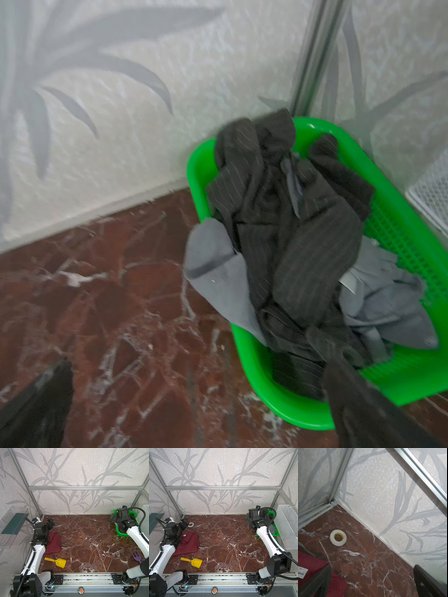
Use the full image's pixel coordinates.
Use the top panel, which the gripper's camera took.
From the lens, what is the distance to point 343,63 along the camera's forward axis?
0.408 m

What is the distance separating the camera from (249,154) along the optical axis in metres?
0.374

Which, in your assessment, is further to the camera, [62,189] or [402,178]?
[62,189]

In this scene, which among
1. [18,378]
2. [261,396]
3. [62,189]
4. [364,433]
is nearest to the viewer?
[364,433]

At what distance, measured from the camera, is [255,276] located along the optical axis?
13.30 inches

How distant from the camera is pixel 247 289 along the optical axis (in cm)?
28.0

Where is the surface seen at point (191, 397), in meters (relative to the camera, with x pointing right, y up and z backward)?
(-0.043, -0.210, -0.320)

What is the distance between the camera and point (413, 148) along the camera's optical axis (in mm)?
356

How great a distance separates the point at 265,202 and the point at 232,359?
0.214m

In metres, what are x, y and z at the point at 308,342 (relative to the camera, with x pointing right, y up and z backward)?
(0.087, -0.118, -0.279)

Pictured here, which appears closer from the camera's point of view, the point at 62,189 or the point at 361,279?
the point at 361,279

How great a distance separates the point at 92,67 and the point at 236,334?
356 millimetres

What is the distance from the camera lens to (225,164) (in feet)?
1.318

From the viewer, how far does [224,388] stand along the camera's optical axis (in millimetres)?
327

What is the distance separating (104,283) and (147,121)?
260mm

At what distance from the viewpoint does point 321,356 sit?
261mm

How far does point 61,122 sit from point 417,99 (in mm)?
468
